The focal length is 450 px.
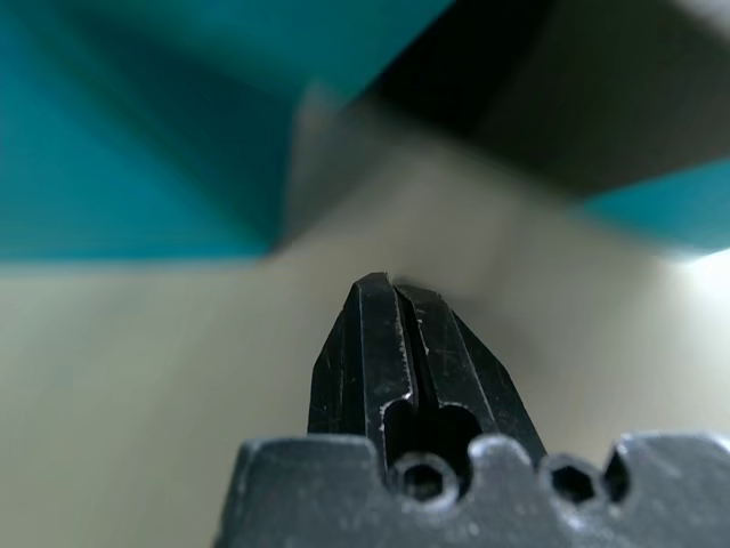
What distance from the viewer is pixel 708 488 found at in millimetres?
46

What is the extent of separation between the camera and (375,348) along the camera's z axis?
6.7 cm

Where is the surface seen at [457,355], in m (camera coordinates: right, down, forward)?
(0.015, 0.012, 0.068)

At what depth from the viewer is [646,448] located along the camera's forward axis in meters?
0.050

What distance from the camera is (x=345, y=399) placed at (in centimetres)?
6.2

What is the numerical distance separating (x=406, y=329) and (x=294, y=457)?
3.1 centimetres

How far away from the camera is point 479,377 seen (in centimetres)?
6.5

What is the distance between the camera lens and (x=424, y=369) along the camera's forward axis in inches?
2.60

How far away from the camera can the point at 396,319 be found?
73 mm

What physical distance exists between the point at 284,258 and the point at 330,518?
67mm

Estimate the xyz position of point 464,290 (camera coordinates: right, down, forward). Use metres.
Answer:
(0.023, 0.004, 0.098)

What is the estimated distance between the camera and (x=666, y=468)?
0.048m

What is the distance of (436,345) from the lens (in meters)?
0.069

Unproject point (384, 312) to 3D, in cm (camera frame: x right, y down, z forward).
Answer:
(0.4, 0.6, 7.4)

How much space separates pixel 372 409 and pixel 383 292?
2.6cm
